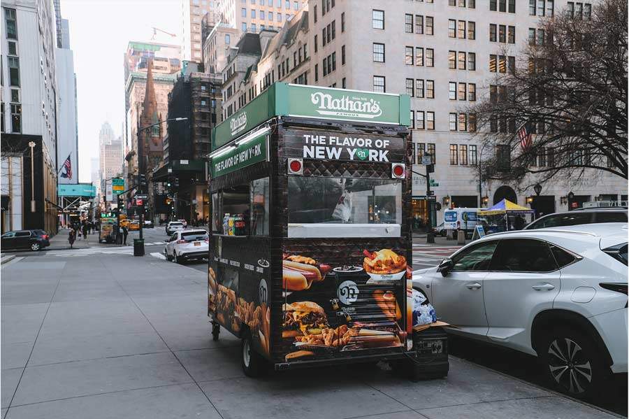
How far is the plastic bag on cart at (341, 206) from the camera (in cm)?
576.6
